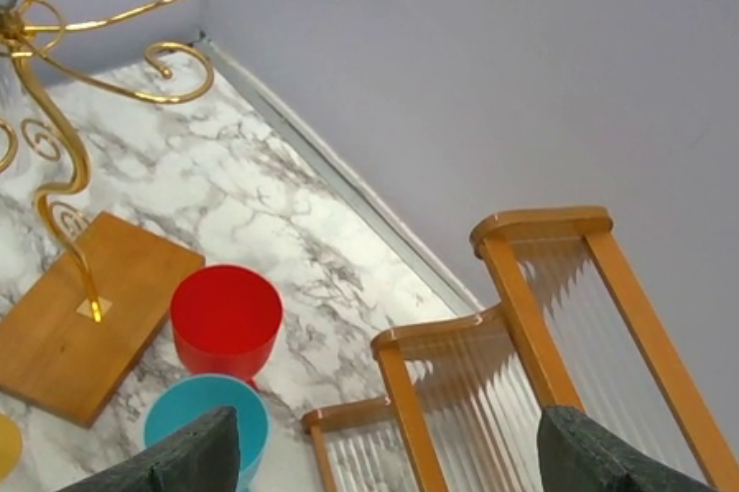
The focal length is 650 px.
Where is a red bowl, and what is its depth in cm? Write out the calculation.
Position in the image: (227, 313)
Endpoints: (170, 312), (279, 328)
Size in pixels = sqrt((279 - 170)^2 + (328 - 312)^2) = 110 px
Actual size: about 8.2 cm
Depth = focal length * actual size / size in pixels = 650 * 8.2 / 110 = 48.5 cm
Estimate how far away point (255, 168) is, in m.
0.80
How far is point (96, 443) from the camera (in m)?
0.58
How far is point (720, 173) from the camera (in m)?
0.51
